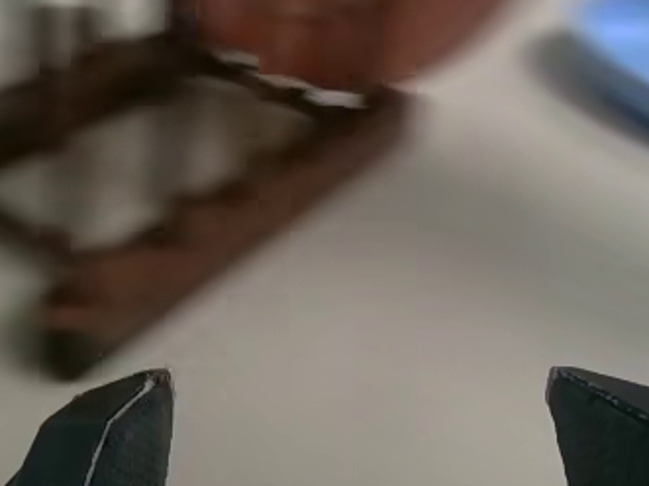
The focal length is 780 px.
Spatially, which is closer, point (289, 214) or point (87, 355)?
point (87, 355)

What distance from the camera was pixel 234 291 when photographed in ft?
0.84

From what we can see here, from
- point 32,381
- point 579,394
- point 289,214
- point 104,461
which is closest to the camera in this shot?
point 104,461

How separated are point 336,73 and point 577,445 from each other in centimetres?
25.1

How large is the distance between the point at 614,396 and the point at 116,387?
58 millimetres

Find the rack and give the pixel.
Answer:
[116, 198]

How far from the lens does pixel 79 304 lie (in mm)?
213

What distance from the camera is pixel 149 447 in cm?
9.1

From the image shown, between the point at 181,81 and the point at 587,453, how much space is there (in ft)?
0.98

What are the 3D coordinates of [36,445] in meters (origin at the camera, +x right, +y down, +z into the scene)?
(-0.028, 0.020, 0.073)

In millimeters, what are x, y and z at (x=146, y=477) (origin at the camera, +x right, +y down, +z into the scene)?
(-21, 28, 88)

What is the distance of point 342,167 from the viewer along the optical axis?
31.5 cm

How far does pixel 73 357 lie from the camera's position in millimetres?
207

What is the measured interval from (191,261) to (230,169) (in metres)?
0.08

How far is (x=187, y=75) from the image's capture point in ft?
1.19

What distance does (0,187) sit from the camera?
27.5cm

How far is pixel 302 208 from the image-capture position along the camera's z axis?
29.7cm

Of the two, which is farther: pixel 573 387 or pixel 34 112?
pixel 34 112
